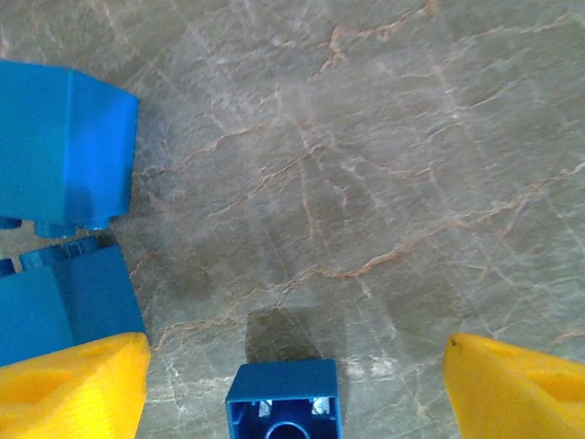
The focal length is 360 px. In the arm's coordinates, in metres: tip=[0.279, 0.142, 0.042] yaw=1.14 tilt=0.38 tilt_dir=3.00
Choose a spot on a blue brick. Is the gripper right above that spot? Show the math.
Blue brick: pixel (282, 401)
Where the gripper would land: (306, 315)
Gap right in the picture ≈ -0.006 m
Gap up in the picture ≈ -0.021 m
Picture right, in the arm's axes = (cos(yaw), sin(yaw)) = (cos(1.14), sin(1.14)) = (0.418, 0.909)
Picture up, in the arm's axes = (-sin(yaw), cos(yaw)) = (-0.909, 0.418)
Move = gap right × picture right + gap up × picture up = -0.006 × (0.418, 0.909) + (-0.021) × (-0.909, 0.418) = (0.017, -0.014) m
New position = tip + move = (0.279, 0.142) + (0.017, -0.014) = (0.296, 0.128) m
Length of the move = √(0.017² + (-0.014)²) = 0.022 m
Lined up (within 0.02 m)? 0.022 ≥ 0.02, so no
